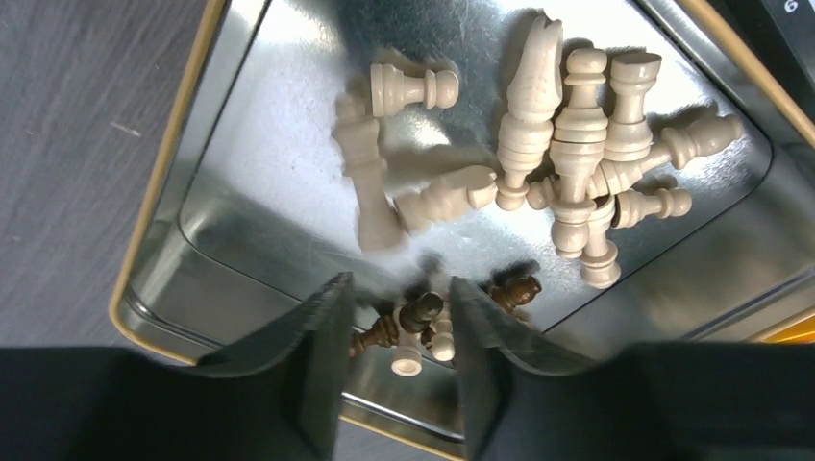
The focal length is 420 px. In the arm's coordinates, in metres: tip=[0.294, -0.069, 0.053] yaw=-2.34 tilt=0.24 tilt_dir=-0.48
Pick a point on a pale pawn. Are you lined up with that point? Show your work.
Pale pawn: pixel (397, 90)
Where the gripper would land: (401, 251)
Error right in the image ≈ -0.002 m
Error up in the image ≈ 0.062 m
Image right, in the arm's axes = (cos(yaw), sin(yaw)) = (cos(-2.34), sin(-2.34)) = (-0.696, -0.718)
Image up, in the arm's axes = (-sin(yaw), cos(yaw)) = (0.718, -0.696)
Move = error right * image right + error up * image up = -0.002 * (-0.696, -0.718) + 0.062 * (0.718, -0.696) = (0.046, -0.042) m
Goal = tip + move = (0.294, -0.069) + (0.046, -0.042) = (0.340, -0.111) m
Length of the move = sqrt(0.046^2 + (-0.042)^2) = 0.062 m
Lined up (within 0.02 m)? 0.062 >= 0.02, so no
